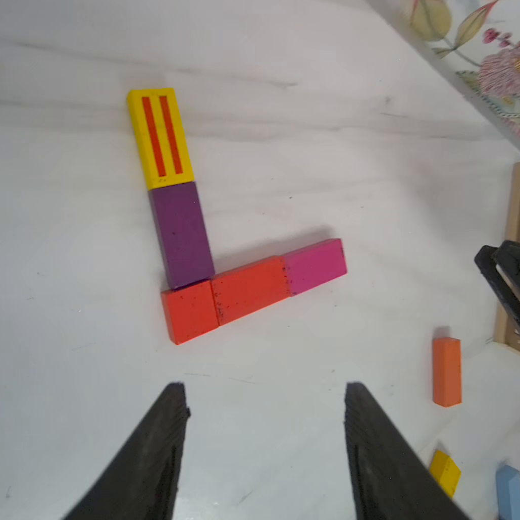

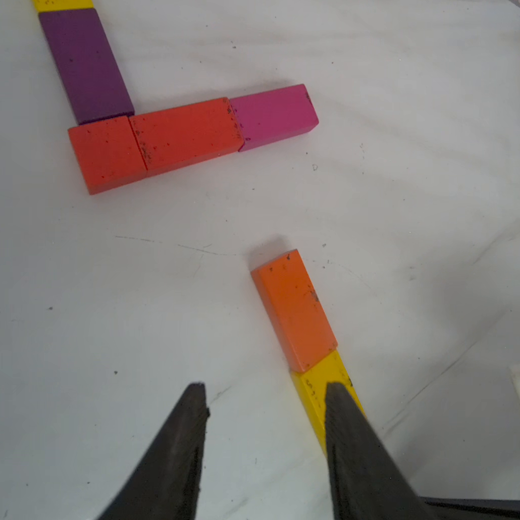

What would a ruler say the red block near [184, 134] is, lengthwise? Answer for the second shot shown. approximately 0.057 m
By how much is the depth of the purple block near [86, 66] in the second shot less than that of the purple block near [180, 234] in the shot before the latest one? 0.036 m
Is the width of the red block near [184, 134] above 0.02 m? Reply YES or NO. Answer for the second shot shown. YES
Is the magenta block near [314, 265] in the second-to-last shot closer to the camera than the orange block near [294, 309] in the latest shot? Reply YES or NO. NO
